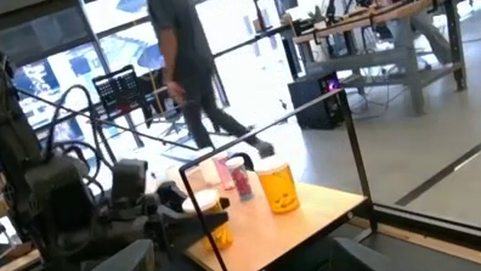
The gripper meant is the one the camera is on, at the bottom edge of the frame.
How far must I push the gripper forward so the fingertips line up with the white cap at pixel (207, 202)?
About 32.3 centimetres

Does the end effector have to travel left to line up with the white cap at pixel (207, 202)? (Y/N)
Y

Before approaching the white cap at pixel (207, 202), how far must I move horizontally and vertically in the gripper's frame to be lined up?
2.0 centimetres left / 11.4 centimetres down

